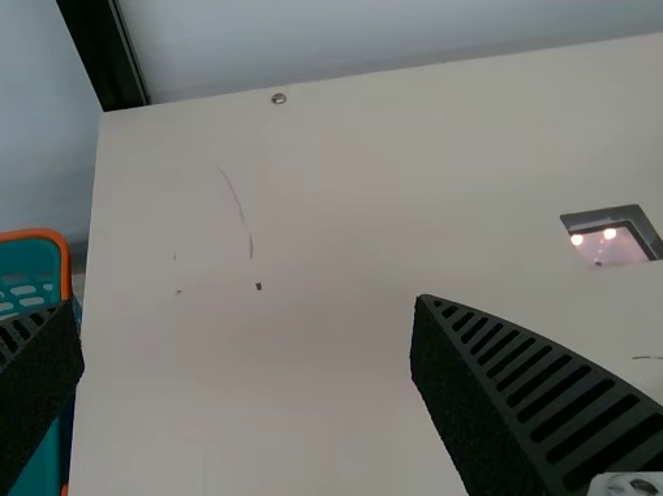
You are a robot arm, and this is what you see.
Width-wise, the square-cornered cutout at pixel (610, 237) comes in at 6.2 cm.
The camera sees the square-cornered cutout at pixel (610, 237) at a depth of 36.9 cm.
